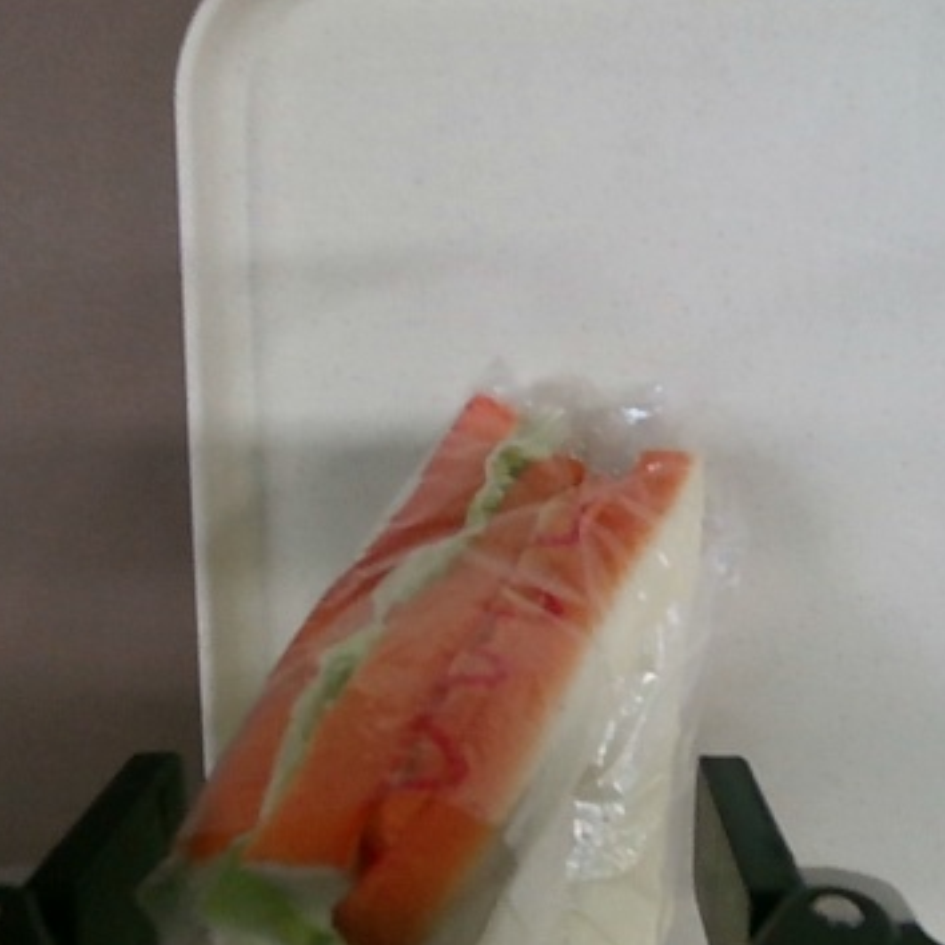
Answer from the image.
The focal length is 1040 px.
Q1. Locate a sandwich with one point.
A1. 468,722

